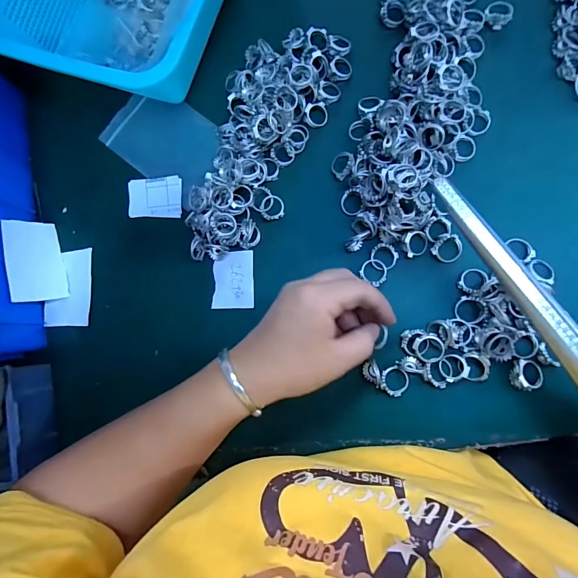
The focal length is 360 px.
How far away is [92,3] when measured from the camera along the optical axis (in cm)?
35.1

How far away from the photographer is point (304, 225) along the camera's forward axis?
325 millimetres

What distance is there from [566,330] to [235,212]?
25.2 cm

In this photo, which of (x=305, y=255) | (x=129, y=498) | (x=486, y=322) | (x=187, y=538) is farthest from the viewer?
(x=305, y=255)

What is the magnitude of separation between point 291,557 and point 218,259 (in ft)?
0.764

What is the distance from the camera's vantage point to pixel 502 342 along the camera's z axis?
0.286 m

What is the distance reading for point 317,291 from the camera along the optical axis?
0.771 feet

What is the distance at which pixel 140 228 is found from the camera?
0.345 meters

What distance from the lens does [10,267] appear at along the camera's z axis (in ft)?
1.038

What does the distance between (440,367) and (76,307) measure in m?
0.332

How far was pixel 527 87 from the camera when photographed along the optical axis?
309 mm

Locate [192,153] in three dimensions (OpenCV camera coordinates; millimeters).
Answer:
(-91, -127, 339)

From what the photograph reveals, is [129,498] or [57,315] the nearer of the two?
[129,498]

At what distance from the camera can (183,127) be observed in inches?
13.67

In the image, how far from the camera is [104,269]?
0.348m

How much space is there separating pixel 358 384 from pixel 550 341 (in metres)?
0.139

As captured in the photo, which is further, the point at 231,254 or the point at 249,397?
the point at 231,254

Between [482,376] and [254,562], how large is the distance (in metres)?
0.214

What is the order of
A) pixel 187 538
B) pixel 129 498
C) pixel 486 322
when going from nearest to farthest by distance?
pixel 187 538
pixel 129 498
pixel 486 322

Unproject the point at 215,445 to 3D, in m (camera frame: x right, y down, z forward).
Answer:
(-0.054, 0.116, 0.268)

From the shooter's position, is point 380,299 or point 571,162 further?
point 571,162

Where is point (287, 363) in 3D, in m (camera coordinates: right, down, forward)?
(-0.001, 0.049, 0.237)

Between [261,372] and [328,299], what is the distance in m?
0.065
